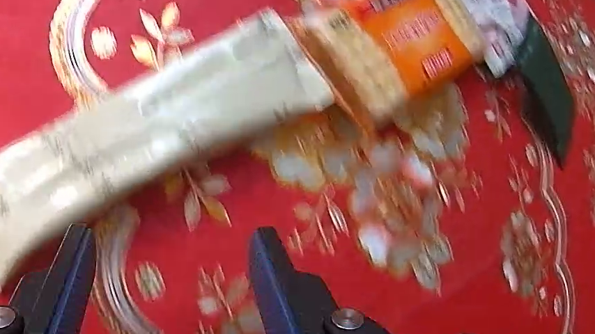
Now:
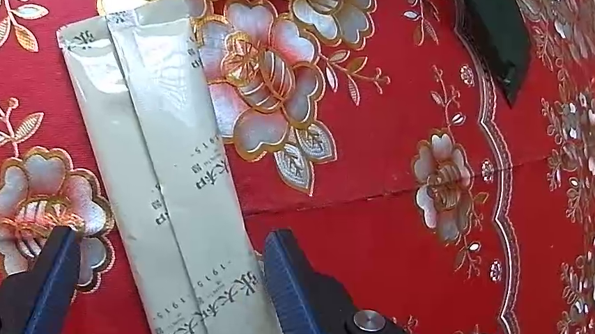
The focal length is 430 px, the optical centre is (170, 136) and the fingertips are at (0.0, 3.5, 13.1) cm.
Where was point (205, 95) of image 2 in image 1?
[365, 235]
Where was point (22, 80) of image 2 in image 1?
[224, 251]
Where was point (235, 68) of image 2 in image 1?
[381, 206]
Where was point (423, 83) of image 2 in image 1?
[503, 174]
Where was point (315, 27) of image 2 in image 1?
[429, 151]
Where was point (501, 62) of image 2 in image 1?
[555, 135]
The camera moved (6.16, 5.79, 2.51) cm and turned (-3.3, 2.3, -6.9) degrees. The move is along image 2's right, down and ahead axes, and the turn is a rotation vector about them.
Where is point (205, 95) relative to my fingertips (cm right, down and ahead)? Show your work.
In image 1: (365, 235)
Lens distortion: too large to triangulate
Estimated depth ~ 14.7 cm
Right of the camera = (x - centre x) * depth / focal length = (205 - 170) * 14.7 / 430 = 1.2 cm
Down from the camera = (y - centre y) * depth / focal length = (95 - 136) * 14.7 / 430 = -1.4 cm
From the fingertips = (right, down, depth) - fingertips = (1.2, -1.4, 14.7) - (0.0, 3.5, 13.1) = (1.2, -4.9, 1.6) cm
If I closed now, would that point be between the fingertips? no
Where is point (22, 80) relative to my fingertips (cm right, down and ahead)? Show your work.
In image 1: (224, 251)
Lens distortion: small
Corrected for the turn = (224, 251) rotated by (3.3, -2.3, 6.9) degrees = (193, 229)
Parallax in x = 193 - 22 = 171 px
Pixels from centre = 193 - 170 = 23 px
Depth = (focal length * move right - pixels from centre * move ahead) / parallax = (430 * 6.16 - 23 * 2.51) / 171 = (2648.8 - 57.73) / 171 = 2591.07 / 171 = 15.2 cm
Right of the camera ~ -5.4 cm
Down from the camera ~ -2.1 cm
From the fingertips = (right, down, depth) - fingertips = (-5.4, -2.1, 15.2) - (0.0, 3.5, 13.1) = (-5.4, -5.6, 2.1) cm
If I closed now, would that point be between the fingertips? no
